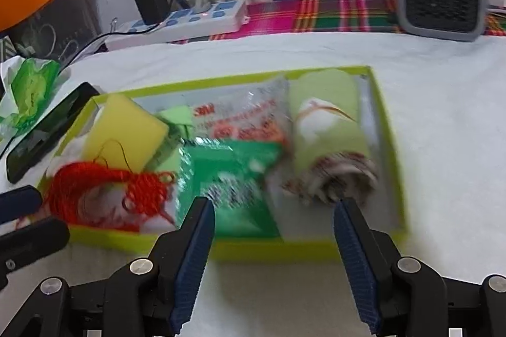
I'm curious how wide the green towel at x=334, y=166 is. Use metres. Somewhere near 0.043 metres.
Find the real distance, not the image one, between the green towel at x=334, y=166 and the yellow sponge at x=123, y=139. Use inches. Roughly 6.0 inches.
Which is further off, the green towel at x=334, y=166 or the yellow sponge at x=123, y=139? It would be the yellow sponge.
